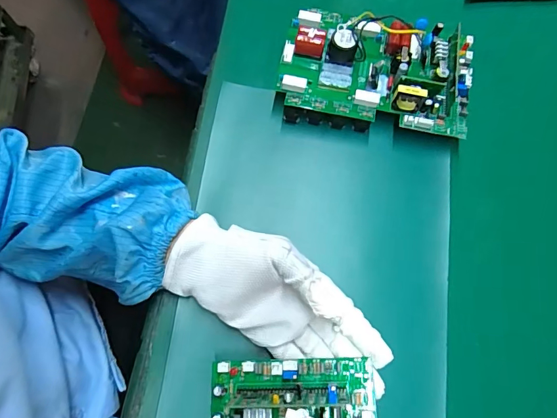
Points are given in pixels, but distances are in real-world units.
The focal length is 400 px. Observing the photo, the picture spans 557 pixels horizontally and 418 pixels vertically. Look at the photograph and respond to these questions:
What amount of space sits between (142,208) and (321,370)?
0.176 meters

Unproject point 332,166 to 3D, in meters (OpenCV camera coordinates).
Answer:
(0.052, -0.041, 0.384)

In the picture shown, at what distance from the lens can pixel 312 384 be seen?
29.5 cm

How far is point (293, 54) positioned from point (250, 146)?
9.7 centimetres

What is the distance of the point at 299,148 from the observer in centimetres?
38.7

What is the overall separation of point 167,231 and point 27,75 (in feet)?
3.544

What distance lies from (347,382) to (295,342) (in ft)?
0.152

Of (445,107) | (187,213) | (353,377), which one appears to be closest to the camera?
(353,377)

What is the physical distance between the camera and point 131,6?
709 millimetres

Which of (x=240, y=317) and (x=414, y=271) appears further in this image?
(x=414, y=271)

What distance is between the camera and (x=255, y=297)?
0.302 metres

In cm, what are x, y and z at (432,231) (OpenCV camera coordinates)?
(13.9, 1.9, 36.6)

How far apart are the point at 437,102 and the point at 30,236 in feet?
1.149

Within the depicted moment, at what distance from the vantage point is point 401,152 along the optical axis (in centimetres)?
38.7

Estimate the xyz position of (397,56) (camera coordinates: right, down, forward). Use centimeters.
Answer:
(11.2, -14.4, 37.1)

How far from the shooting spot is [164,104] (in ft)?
3.898

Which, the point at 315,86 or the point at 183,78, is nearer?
the point at 315,86

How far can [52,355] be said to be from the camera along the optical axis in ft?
1.119

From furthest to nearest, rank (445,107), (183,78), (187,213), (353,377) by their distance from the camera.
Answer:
1. (183,78)
2. (445,107)
3. (187,213)
4. (353,377)

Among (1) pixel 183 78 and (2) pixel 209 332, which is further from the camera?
(1) pixel 183 78

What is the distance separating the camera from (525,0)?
1.460 ft

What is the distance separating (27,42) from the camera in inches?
44.67

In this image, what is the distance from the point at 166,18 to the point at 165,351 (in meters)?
0.610
